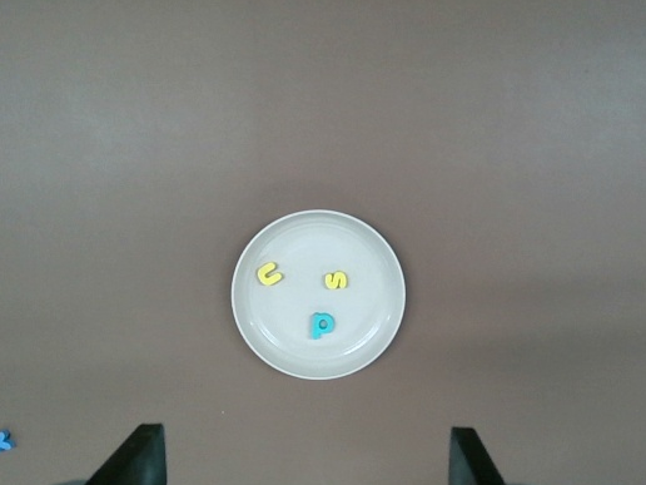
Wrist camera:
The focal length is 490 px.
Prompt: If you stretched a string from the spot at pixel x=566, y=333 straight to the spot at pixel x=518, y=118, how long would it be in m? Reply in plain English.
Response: About 0.263 metres, straight-line.

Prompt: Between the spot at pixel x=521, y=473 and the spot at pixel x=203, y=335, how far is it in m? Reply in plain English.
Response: 0.434 metres

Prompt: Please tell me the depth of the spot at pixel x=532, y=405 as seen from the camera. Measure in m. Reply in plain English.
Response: Approximately 0.579 metres.

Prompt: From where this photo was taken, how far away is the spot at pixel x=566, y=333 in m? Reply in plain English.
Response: Maybe 0.568 metres.

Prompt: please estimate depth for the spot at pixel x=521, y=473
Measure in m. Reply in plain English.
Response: I'd estimate 0.589 metres.

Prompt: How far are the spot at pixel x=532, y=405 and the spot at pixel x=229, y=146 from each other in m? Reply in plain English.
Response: Just about 0.479 metres.

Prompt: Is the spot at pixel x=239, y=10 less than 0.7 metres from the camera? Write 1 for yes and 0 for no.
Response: 1

